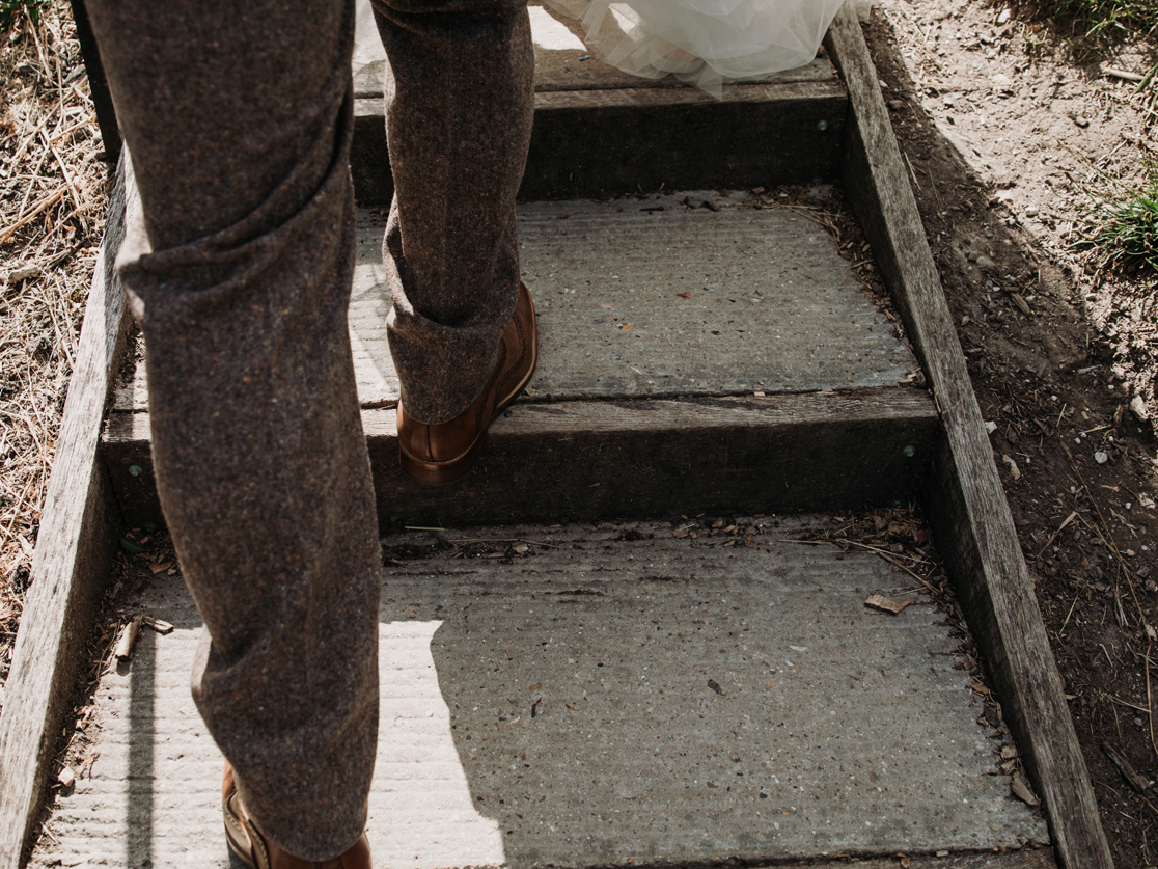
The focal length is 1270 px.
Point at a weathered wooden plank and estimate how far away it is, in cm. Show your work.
Position in the image: (631, 460)
Opposite edges: (110, 477), (939, 437)
Size in the image = sqrt((939 - 110)^2 + (477 - 437)^2) = 830 px
Physical size ≈ 88.1 cm
Distance from the camera = focal length * physical size / size in the image = 1270 * 88.1 / 830 = 134.8 cm
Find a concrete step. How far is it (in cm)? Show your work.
Position in the image: (648, 378)
Opposite edges: (110, 428), (911, 355)
Size in the image = sqrt((911 - 110)^2 + (428 - 355)^2) = 804 px
Physical size ≈ 87.7 cm
Distance from the camera = focal length * physical size / size in the image = 1270 * 87.7 / 804 = 138.5 cm
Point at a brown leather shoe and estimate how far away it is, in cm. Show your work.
Position in the image: (472, 424)
Opposite edges: (414, 479), (538, 320)
Size in the image = sqrt((538 - 414)^2 + (479 - 320)^2) = 202 px
Physical size ≈ 20.3 cm
Distance from the camera = focal length * physical size / size in the image = 1270 * 20.3 / 202 = 127.6 cm
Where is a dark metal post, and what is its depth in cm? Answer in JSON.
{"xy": [78, 5], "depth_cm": 139.5}
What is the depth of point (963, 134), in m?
1.687
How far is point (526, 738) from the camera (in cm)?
123.7
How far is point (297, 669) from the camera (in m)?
0.899
